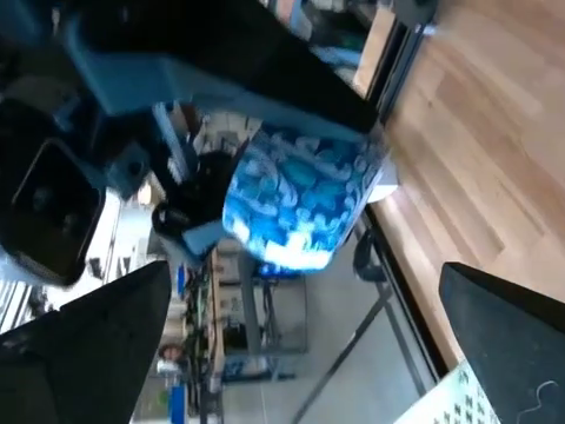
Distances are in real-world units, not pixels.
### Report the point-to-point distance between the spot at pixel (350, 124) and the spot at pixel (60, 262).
4.8 inches

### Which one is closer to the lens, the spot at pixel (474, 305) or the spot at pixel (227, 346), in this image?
The spot at pixel (474, 305)

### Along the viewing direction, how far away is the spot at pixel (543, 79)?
15.4 inches

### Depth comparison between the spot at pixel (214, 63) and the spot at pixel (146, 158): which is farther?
The spot at pixel (146, 158)

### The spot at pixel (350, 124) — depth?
4.3 inches

